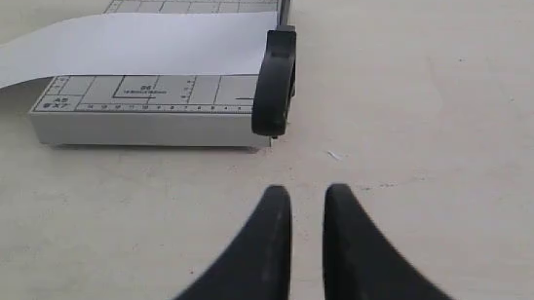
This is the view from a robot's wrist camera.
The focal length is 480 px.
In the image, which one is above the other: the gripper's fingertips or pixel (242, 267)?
The gripper's fingertips appear above pixel (242, 267) in the image.
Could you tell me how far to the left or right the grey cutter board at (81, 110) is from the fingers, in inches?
Around 6.5 inches to the left.
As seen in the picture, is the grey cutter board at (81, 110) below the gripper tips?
No.
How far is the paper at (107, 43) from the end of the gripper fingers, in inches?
14.5 inches away.
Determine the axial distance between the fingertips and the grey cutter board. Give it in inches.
The grey cutter board is 9.1 inches ahead.
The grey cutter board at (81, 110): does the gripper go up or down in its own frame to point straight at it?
Shift down.
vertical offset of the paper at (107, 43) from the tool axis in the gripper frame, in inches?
Shift 1.5 inches down.
